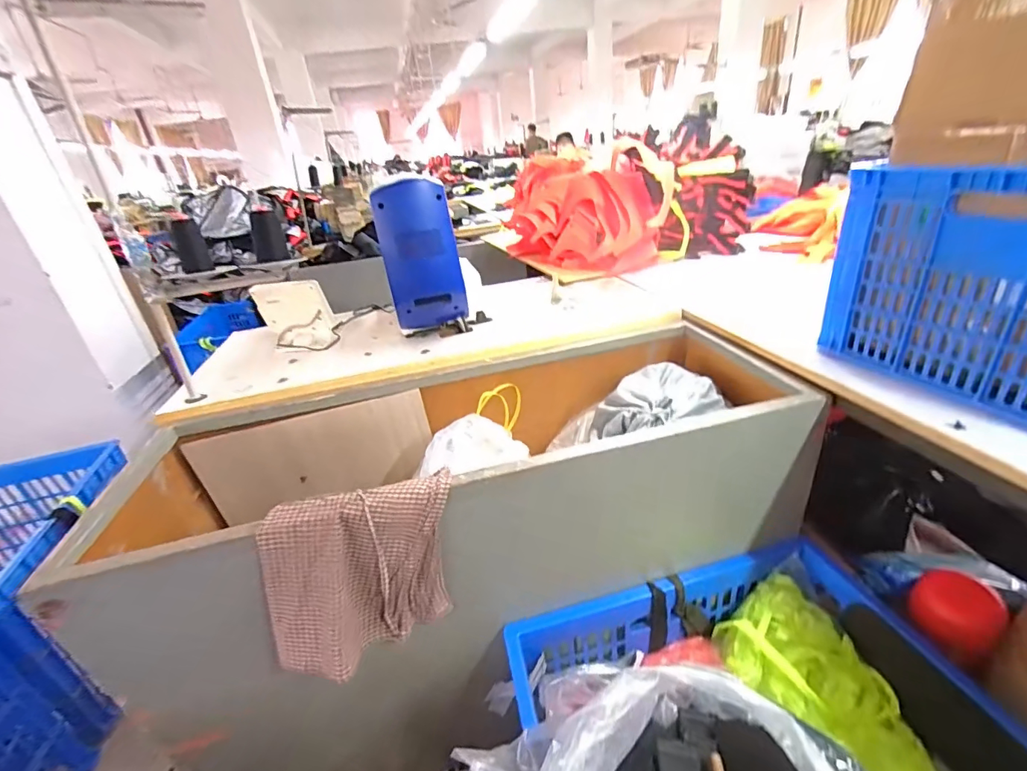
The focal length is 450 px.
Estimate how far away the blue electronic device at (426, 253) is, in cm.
104.4
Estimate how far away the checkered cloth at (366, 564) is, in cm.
67.2
